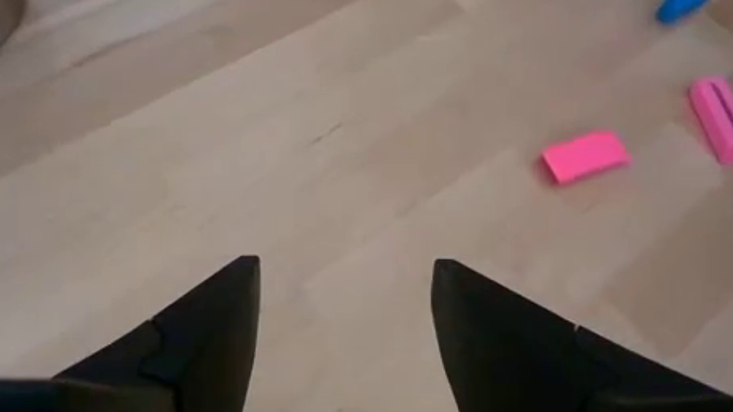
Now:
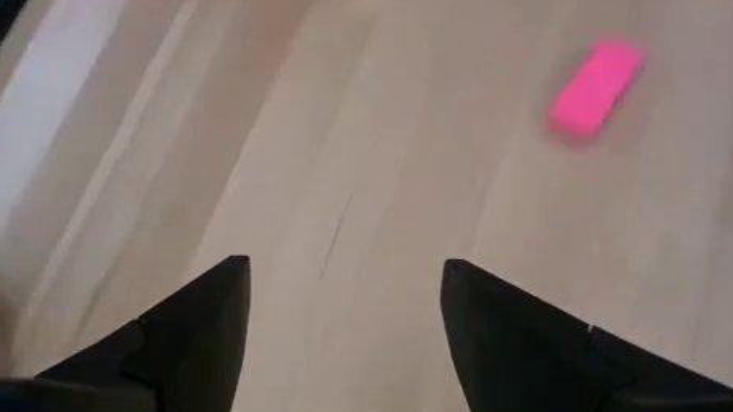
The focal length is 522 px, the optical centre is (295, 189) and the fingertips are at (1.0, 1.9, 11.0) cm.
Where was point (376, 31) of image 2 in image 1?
[453, 22]
